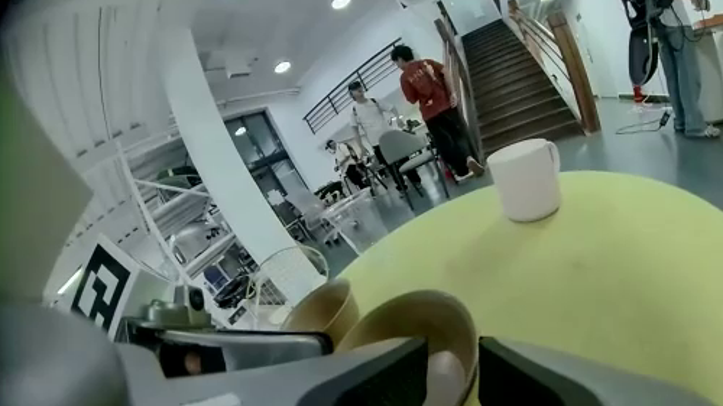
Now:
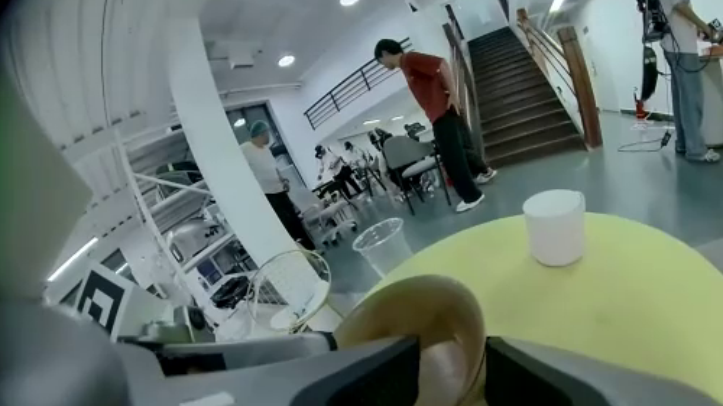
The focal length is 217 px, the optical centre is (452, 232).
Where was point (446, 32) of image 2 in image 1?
[438, 28]
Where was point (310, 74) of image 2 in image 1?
[306, 79]
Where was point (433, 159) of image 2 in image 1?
[429, 152]
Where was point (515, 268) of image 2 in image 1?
[487, 228]
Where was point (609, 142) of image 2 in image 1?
[607, 126]
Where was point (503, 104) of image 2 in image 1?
[499, 95]
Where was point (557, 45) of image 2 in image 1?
[548, 32]
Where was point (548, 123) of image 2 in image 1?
[545, 111]
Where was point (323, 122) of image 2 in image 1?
[322, 125]
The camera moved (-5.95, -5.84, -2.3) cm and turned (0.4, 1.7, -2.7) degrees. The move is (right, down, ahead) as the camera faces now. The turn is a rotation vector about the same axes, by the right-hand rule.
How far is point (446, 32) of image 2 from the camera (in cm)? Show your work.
Same point in image 1: (438, 28)
Lens distortion: too large to triangulate
Estimated depth ≈ 317.3 cm
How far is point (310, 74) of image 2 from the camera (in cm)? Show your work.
Same point in image 1: (306, 79)
Lens distortion: too large to triangulate
Estimated depth ≈ 435.4 cm
